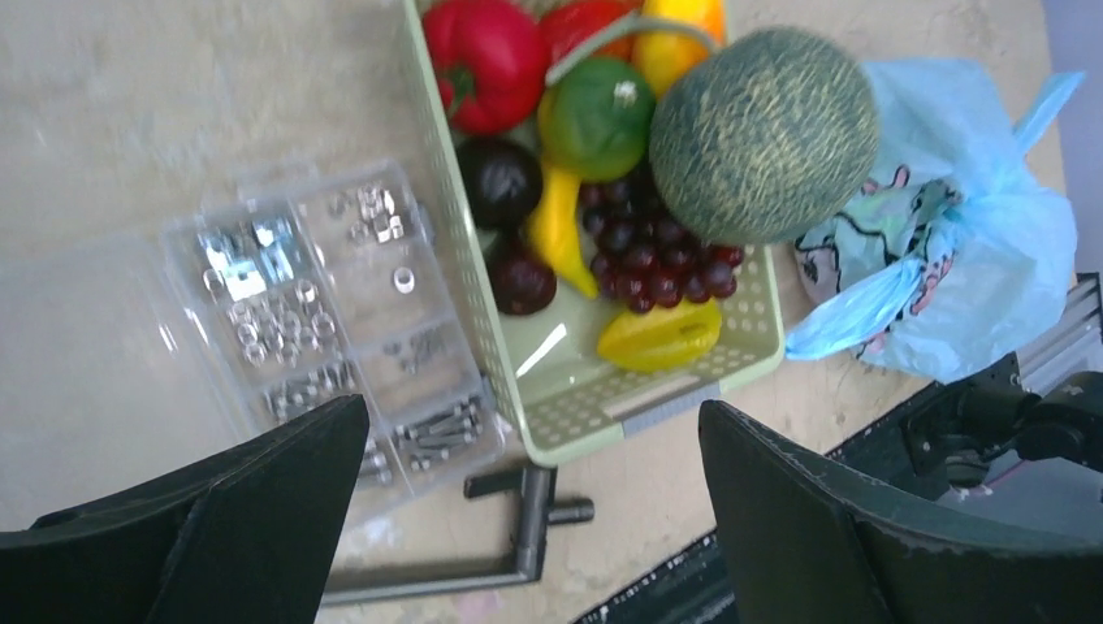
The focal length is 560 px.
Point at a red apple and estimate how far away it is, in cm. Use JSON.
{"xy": [489, 59], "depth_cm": 30.5}
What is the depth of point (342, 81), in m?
0.351
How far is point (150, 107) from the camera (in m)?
0.313
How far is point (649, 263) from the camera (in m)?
0.375
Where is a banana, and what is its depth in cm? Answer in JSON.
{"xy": [557, 215], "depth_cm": 37.7}
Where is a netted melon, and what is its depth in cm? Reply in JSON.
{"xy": [764, 135], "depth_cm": 26.4}
